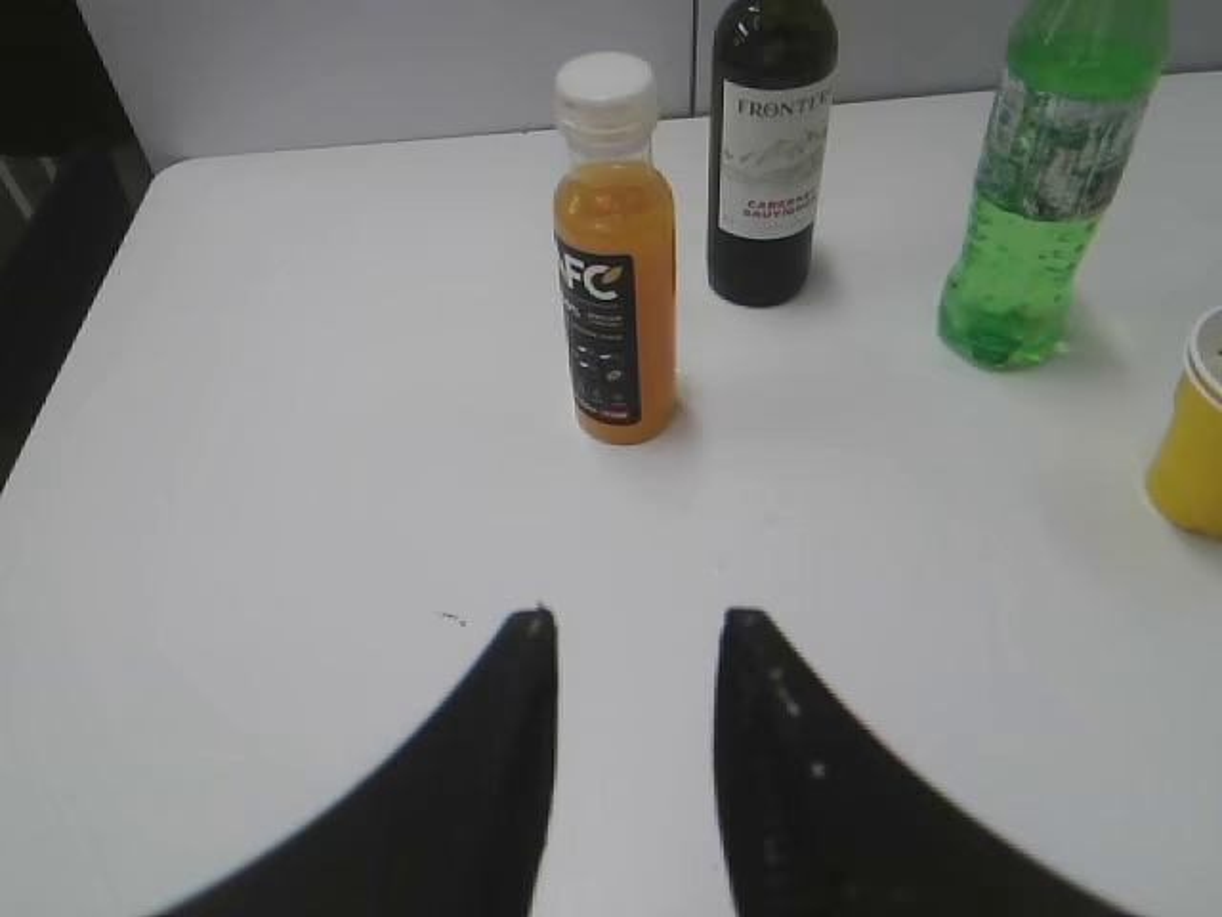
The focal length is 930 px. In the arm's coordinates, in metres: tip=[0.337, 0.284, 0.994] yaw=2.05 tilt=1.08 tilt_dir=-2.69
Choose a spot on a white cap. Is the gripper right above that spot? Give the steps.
White cap: at (604, 90)
Spot straight below the gripper: below the image
Offset right in the image ≈ -0.006 m
Offset up in the image ≈ 0.264 m
Image right, in the arm's axes = (cos(yaw), sin(yaw)) = (cos(2.05), sin(2.05)) = (-0.461, 0.887)
Image up, in the arm's axes = (-sin(yaw), cos(yaw)) = (-0.887, -0.461)
Move = offset right * image right + offset up * image up = -0.006 * (-0.461, 0.887) + 0.264 * (-0.887, -0.461) = (-0.231, -0.127) m
Goal = tip + move = (0.337, 0.284) + (-0.231, -0.127) = (0.106, 0.157) m
Distance to move = sqrt((-0.231)^2 + (-0.127)^2) = 0.264 m
Lined up (within 0.02 m)? 0.264 >= 0.02, so no
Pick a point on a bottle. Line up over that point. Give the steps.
Bottle: at (1083, 58)
Spot straight below the gripper: below the image
Offset right in the image ≈ 0.179 m
Offset up in the image ≈ 0.296 m
Image right, in the arm's axes = (cos(yaw), sin(yaw)) = (cos(2.05), sin(2.05)) = (-0.461, 0.887)
Image up, in the arm's axes = (-sin(yaw), cos(yaw)) = (-0.887, -0.461)
Move = offset right * image right + offset up * image up = 0.179 * (-0.461, 0.887) + 0.296 * (-0.887, -0.461) = (-0.345, 0.022) m
Goal = tip + move = (0.337, 0.284) + (-0.345, 0.022) = (-0.008, 0.306) m
Distance to move = sqrt((-0.345)^2 + 0.022^2) = 0.346 m
Lined up before the move (within 0.02 m)? 0.346 >= 0.02, so no
